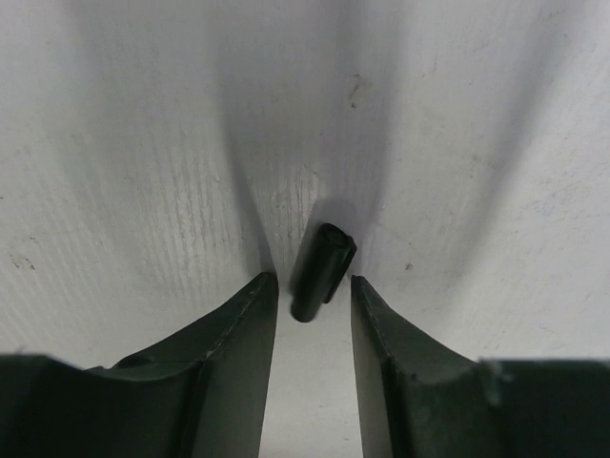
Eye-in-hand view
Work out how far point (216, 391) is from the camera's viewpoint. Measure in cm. 6.8 cm
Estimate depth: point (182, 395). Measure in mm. 54 mm
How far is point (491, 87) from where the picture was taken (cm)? 10.6 cm
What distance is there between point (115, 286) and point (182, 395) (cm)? 10.8 cm
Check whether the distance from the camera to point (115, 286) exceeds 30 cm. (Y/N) N
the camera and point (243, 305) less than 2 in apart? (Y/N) N
